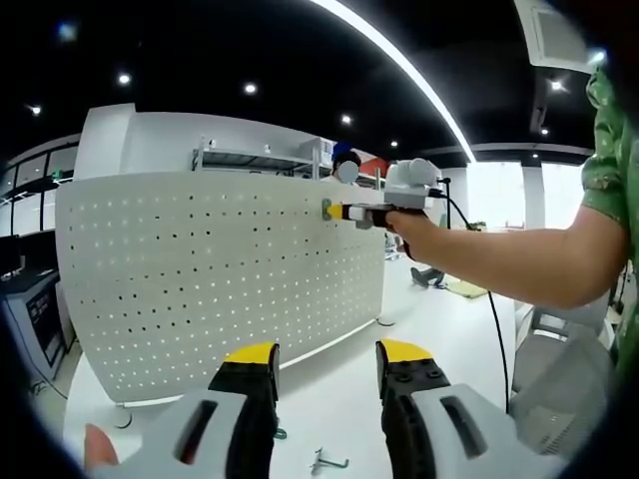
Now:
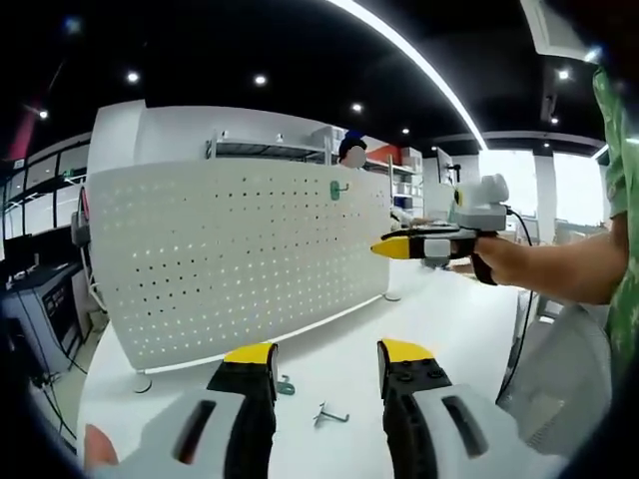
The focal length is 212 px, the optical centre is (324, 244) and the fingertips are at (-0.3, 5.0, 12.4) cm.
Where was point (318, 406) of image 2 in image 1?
[315, 453]
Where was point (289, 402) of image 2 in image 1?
[282, 446]
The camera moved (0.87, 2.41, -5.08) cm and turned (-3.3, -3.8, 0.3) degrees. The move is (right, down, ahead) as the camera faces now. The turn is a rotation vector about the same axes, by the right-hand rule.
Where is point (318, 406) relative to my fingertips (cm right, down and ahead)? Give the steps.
In image 1: (315, 453)
Lens distortion: too large to triangulate
Depth ≈ 24.2 cm
Right of the camera ≈ -0.8 cm
Down from the camera ≈ 23.7 cm
From the fingertips = (right, down, depth) - fingertips = (-0.8, 23.7, 24.2) - (-0.3, 5.0, 12.4) = (-0.5, 18.7, 11.8) cm
Would closing now pinch that exact spot? no
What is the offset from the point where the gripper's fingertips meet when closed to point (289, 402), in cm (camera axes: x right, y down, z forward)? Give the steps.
In image 1: (282, 446)
Lens distortion: too large to triangulate
Depth ≈ 25.0 cm
Right of the camera ≈ -5.3 cm
Down from the camera ≈ 23.8 cm
From the fingertips = (right, down, depth) - fingertips = (-5.3, 23.8, 25.0) - (-0.3, 5.0, 12.4) = (-5.0, 18.8, 12.6) cm
Would closing now pinch that exact spot? no
